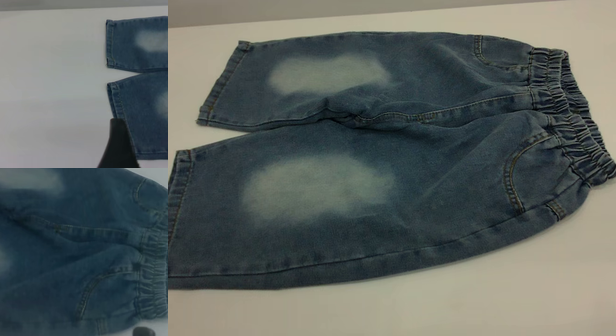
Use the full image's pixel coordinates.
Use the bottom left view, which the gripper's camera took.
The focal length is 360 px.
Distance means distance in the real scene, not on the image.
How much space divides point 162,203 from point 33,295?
0.895 ft

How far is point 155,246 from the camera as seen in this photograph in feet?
1.745

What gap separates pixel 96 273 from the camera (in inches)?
19.82

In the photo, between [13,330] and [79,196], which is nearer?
[13,330]

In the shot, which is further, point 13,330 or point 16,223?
point 16,223

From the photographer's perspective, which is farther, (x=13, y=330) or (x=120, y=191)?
(x=120, y=191)

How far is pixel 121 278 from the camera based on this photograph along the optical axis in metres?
0.497

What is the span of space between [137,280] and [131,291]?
1.9 centimetres

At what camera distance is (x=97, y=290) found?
0.494 meters

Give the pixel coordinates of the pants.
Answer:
(48, 253)

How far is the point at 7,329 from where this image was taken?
18.58 inches

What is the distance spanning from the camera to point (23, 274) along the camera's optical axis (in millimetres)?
524

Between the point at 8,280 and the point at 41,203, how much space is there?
0.160m

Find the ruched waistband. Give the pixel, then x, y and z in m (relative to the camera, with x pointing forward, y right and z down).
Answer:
[156, 267], at (0.503, 0.104, 0.023)

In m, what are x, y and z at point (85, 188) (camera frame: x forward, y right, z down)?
(0.649, 0.003, -0.115)

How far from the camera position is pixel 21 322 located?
0.476m

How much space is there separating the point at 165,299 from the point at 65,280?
0.466 feet

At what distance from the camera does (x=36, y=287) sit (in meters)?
0.504

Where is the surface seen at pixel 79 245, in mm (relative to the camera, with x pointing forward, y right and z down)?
(546, -6, -10)
